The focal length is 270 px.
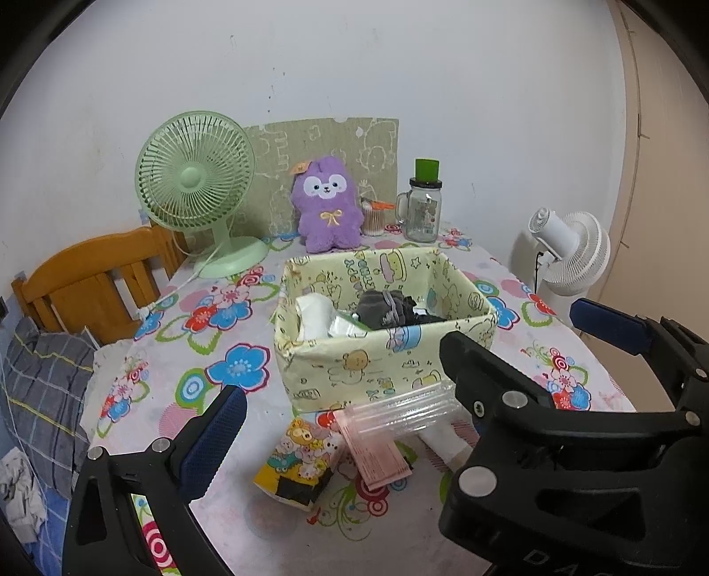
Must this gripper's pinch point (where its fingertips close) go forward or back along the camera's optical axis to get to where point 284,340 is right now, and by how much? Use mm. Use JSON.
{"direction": "forward", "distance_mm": 70}

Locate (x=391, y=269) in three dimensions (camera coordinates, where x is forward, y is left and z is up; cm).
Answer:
(34.0, -4.3, 5.0)

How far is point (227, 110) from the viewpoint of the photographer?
439 millimetres

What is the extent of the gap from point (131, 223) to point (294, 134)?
489 mm

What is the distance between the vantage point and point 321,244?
540mm

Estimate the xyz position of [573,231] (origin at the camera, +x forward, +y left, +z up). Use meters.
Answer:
(0.604, -0.651, 0.234)

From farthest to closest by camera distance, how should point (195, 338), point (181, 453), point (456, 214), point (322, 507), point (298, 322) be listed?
point (456, 214), point (195, 338), point (298, 322), point (322, 507), point (181, 453)

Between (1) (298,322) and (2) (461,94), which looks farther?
(2) (461,94)

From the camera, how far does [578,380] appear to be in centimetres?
26.1

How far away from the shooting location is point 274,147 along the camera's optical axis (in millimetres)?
524

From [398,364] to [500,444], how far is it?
175mm

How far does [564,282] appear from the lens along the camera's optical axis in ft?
2.04

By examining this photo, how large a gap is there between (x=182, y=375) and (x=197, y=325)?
103 millimetres

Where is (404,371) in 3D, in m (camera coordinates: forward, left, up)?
(0.232, -0.041, -0.054)

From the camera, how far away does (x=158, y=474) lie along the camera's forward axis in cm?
5.2

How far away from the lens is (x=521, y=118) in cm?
54.6

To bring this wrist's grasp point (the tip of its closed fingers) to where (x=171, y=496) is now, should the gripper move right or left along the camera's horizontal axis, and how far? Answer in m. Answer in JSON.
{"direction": "left", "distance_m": 0.049}

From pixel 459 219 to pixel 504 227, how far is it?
7.21 inches

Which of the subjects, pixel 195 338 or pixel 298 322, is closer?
pixel 298 322

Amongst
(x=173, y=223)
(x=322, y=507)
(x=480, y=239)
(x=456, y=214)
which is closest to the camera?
(x=322, y=507)

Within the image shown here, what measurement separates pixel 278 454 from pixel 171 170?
42.6cm

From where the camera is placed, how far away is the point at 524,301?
0.41 m

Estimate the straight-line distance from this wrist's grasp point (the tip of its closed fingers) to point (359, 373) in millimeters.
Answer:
94

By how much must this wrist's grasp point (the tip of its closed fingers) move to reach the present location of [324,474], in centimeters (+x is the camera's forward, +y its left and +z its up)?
(5.8, 2.6, -9.7)

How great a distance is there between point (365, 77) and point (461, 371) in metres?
0.67

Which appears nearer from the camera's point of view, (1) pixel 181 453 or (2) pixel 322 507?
(1) pixel 181 453

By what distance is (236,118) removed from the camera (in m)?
0.46
